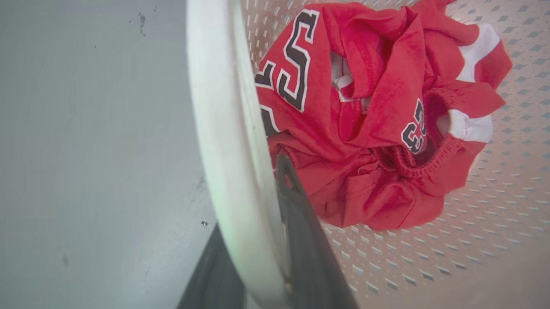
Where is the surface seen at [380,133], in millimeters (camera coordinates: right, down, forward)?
(93, -13, 182)

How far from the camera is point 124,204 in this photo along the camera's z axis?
1.325ft

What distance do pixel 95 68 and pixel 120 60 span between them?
55 mm

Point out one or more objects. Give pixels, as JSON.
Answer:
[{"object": "white handle", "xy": [224, 129]}]

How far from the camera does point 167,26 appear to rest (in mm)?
436

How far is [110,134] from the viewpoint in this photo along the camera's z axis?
41.1cm

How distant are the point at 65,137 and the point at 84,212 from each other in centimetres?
15.4

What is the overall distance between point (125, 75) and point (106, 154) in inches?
6.50

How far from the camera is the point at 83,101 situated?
16.21 inches

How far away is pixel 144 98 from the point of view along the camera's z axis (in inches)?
16.68

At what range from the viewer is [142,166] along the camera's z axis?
0.411m

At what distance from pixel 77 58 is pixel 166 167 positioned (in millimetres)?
297

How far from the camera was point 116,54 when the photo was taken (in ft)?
1.389

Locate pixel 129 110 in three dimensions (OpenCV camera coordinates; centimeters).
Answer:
(-29.0, -7.5, 41.8)

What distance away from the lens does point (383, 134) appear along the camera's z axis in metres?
0.183
